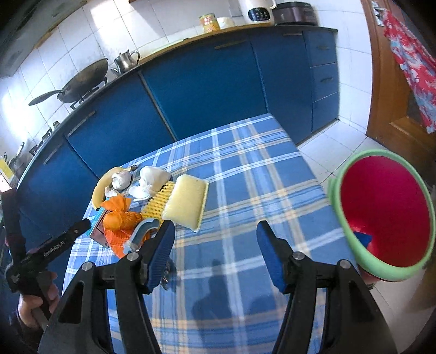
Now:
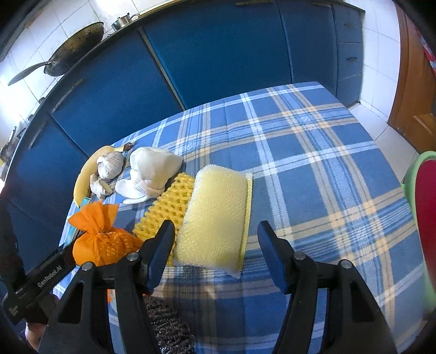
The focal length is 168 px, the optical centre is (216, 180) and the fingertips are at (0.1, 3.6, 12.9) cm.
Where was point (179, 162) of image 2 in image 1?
[168, 176]
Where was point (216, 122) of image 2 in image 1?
[193, 151]
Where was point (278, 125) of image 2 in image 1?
[230, 150]
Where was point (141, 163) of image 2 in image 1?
[146, 174]
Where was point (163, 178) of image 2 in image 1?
[159, 185]
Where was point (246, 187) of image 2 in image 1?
[204, 187]
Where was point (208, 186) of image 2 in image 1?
[181, 186]
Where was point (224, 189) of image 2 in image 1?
[191, 188]
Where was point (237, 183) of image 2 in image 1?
[199, 185]
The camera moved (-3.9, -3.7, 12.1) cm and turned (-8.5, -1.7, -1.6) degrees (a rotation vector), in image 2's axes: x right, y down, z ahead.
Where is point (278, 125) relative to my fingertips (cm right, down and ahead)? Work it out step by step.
Match in image 1: (230, 150)
Lens distortion: too large to triangulate
Depth ≈ 19.0 cm
Right of the camera ≈ 7.7 cm
Down from the camera ≈ -6.7 cm
From the fingertips = (right, down, depth) − fingertips = (7.7, -6.7, 19.0) − (0.1, 3.6, 12.9) = (7.6, -10.3, 6.1) cm
Would closing now pinch that exact spot? no
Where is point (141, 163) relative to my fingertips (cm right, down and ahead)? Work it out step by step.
Match in image 1: (146, 174)
Lens distortion: small
Without the rotation = (146, 174) rotated by (8.5, 1.7, 1.6) degrees = (151, 147)
Shift in y = 147 − 163 = -16 px
Pixels from centre = 147 − 180 = -33 px
Depth = (focal length × move down − pixels from centre × move ahead) ÷ shift = (168 × (-3.7) − (-33) × 12.1) ÷ (-16) = (-621.6 − (-399.3)) ÷ (-16) = -222.3 ÷ (-16) = 13.9 cm
Right of the camera ≈ -6.8 cm
Down from the camera ≈ -1.5 cm
From the fingertips = (right, down, depth) − fingertips = (-6.8, -1.5, 13.9) − (0.1, 3.6, 12.9) = (-6.9, -5.1, 1.0) cm
Would closing now pinch that exact spot? no
